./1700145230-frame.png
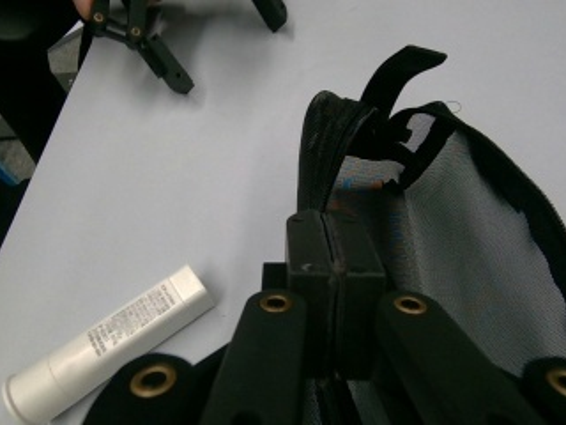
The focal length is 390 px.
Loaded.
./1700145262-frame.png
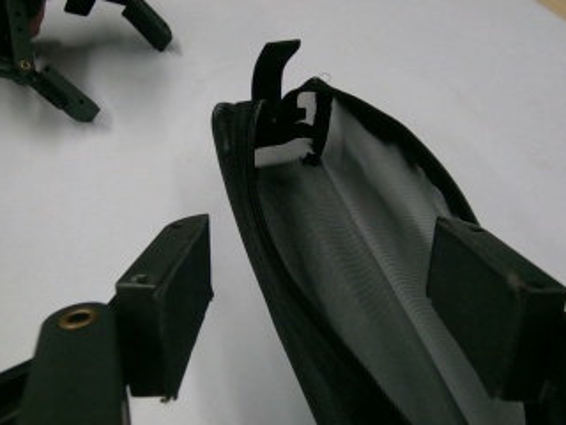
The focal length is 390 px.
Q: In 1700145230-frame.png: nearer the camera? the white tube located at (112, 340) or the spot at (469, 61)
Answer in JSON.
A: {"answer": "white tube located at (112, 340)"}
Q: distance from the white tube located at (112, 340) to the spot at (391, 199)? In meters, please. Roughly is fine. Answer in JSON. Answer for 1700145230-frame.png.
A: {"answer_m": 0.16}
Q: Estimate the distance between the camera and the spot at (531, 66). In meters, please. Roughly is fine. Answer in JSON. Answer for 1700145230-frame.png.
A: {"answer_m": 0.27}
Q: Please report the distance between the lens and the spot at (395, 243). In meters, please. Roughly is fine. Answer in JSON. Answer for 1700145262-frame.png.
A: {"answer_m": 0.21}
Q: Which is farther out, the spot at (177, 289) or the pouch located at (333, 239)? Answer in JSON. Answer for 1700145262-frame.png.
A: {"answer": "pouch located at (333, 239)"}
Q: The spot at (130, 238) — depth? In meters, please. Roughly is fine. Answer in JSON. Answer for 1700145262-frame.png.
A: {"answer_m": 0.22}
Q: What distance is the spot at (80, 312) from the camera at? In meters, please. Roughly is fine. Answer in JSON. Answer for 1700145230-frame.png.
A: {"answer_m": 0.20}
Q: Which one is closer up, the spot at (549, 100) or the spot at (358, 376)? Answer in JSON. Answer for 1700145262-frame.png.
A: {"answer": "spot at (358, 376)"}
